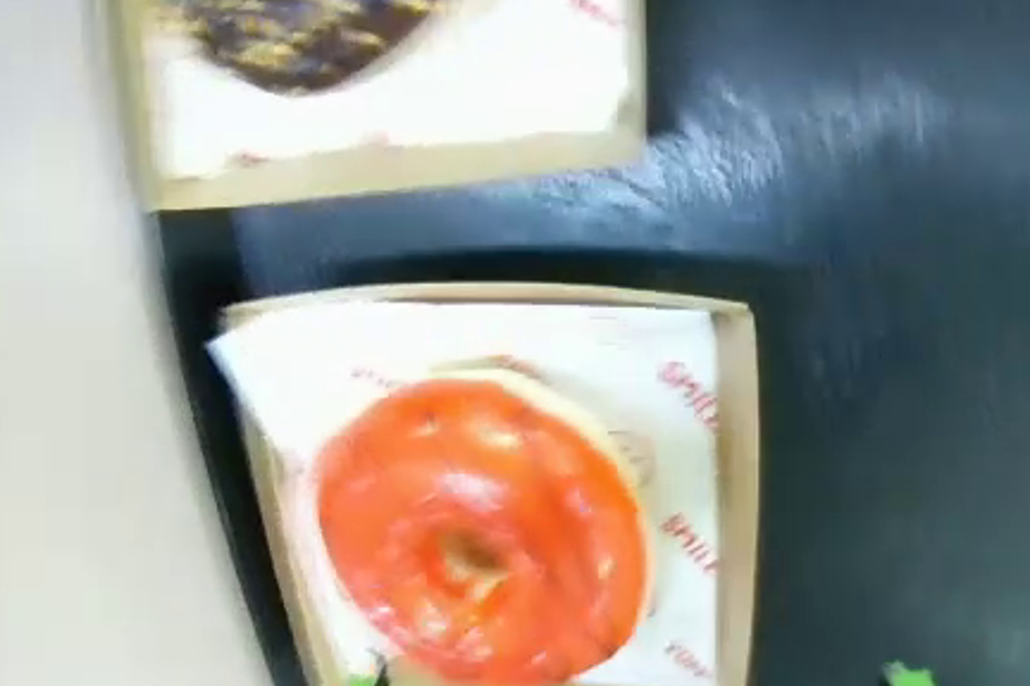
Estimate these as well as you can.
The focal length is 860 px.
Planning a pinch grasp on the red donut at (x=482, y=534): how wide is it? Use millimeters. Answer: ~92 mm.
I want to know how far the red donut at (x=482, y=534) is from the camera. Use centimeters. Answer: ~21.6 cm.
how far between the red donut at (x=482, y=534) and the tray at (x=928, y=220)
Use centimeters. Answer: ~13.6 cm.
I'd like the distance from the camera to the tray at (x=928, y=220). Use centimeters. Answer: ~19.6 cm.
